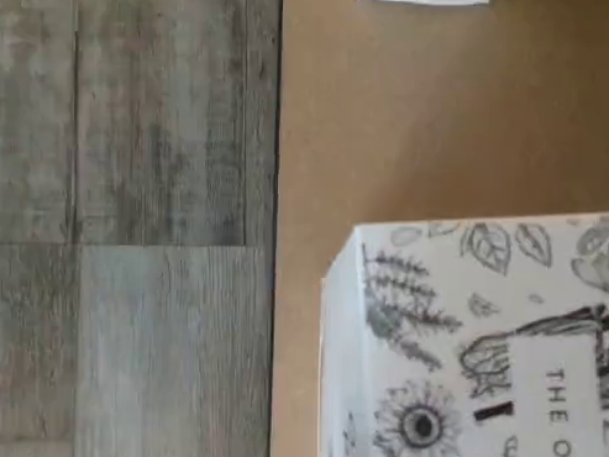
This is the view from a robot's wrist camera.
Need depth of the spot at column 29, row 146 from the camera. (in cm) 38.9
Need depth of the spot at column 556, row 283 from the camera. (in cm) 12.8
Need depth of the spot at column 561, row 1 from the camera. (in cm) 32.7
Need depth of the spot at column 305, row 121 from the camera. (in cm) 32.0
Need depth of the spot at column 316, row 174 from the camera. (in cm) 31.7
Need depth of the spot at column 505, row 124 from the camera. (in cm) 32.0
